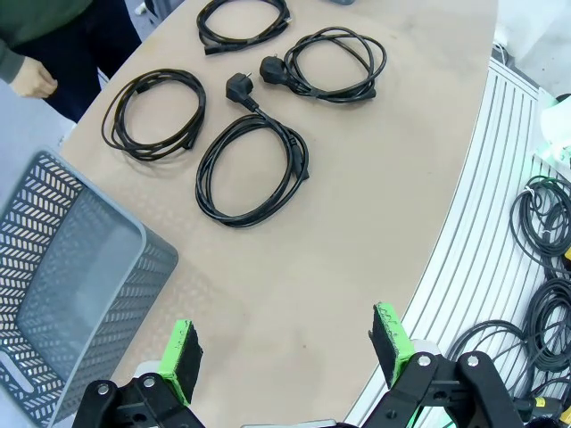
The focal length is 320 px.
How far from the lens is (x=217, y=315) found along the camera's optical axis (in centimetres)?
39.8

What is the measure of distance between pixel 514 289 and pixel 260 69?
63.8 cm

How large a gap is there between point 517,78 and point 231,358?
929mm

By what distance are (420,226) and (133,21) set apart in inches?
80.77

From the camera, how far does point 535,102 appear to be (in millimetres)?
631

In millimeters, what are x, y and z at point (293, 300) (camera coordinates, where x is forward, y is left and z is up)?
(401, -11, -105)

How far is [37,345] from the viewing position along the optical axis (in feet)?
1.233

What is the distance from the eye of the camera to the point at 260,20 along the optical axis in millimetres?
507

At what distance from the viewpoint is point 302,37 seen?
1.628 feet

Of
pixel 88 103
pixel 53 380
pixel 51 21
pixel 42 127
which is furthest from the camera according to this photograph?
pixel 42 127

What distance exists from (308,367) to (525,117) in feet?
2.499

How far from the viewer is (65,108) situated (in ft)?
2.397

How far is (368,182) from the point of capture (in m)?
0.436

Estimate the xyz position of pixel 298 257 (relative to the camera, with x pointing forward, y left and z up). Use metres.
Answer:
(0.414, -0.017, -0.051)

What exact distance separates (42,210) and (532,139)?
38.97 inches

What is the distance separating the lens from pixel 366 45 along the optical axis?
0.455 m

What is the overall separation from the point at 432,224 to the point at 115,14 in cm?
90.9

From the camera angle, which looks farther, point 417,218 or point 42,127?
point 42,127

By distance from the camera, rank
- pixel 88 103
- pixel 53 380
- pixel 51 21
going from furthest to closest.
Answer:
1. pixel 88 103
2. pixel 51 21
3. pixel 53 380

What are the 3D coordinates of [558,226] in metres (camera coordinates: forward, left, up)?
(0.555, -0.636, -0.021)

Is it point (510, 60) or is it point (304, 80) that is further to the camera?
point (510, 60)

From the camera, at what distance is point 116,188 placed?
0.438 metres

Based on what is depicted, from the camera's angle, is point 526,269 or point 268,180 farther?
point 526,269
